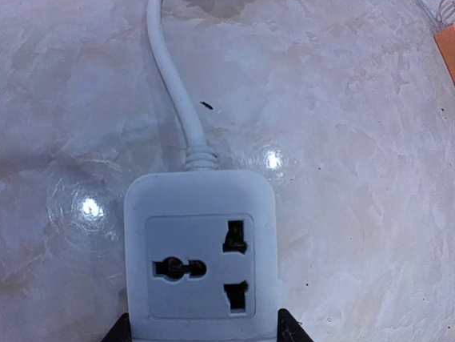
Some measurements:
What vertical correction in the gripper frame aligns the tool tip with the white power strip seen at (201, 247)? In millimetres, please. 32 millimetres up
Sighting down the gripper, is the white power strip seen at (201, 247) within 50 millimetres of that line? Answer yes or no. yes
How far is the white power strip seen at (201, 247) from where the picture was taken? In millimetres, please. 86 millimetres
